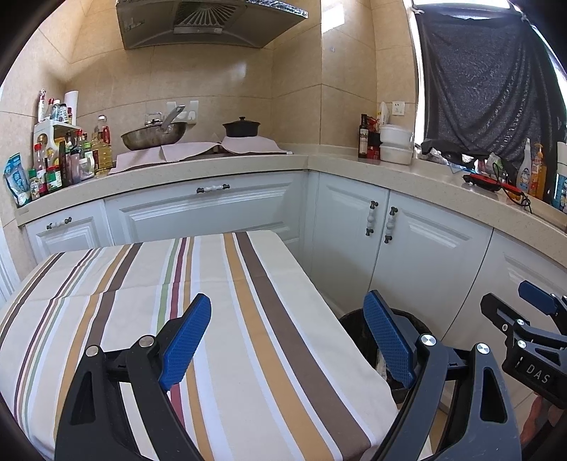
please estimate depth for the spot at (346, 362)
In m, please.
0.218 m from the camera.
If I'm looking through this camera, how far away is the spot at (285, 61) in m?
0.988 m or so.
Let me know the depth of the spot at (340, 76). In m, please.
Close to 0.859 m.
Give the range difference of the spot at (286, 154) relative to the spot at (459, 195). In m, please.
by 0.470 m
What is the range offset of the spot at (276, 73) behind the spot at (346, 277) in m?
0.243 m behind.
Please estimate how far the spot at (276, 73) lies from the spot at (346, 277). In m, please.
Looks like 1.261 m.
